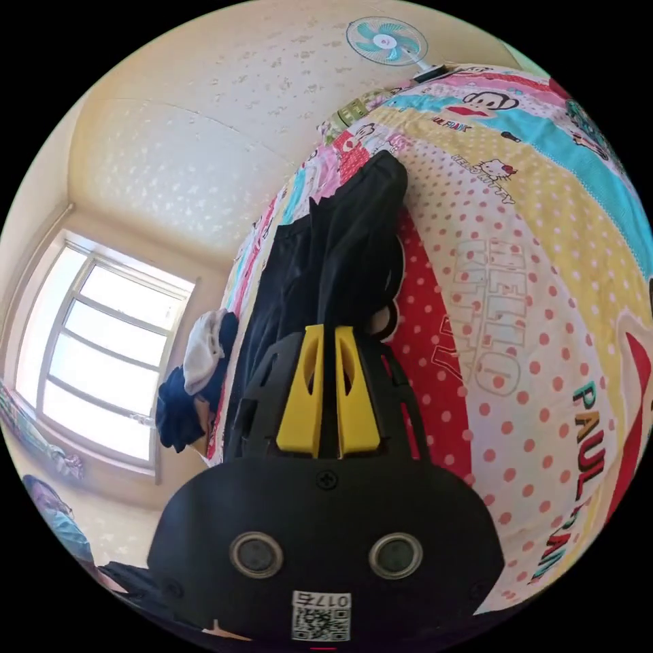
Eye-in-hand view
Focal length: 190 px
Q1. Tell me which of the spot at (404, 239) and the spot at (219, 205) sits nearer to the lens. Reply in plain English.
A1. In the comparison between the spot at (404, 239) and the spot at (219, 205), the closer to the camera is the spot at (404, 239).

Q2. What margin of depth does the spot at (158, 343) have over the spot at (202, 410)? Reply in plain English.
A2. The depth offset of the spot at (158, 343) relative to the spot at (202, 410) is 31.5 in.

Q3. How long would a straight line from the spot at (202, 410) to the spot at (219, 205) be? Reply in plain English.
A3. Between the spot at (202, 410) and the spot at (219, 205), the distance is 63.0 in.

